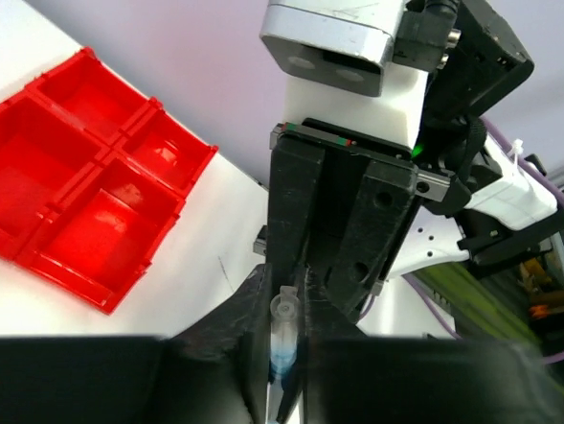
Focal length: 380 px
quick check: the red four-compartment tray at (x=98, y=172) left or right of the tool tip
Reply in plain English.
Looks like left.
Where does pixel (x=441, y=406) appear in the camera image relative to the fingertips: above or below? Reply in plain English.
In the camera image, pixel (x=441, y=406) is below the fingertips.
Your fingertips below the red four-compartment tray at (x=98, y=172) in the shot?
Yes.
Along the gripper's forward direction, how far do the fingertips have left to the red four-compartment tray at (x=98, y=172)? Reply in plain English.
It's 11.1 in.
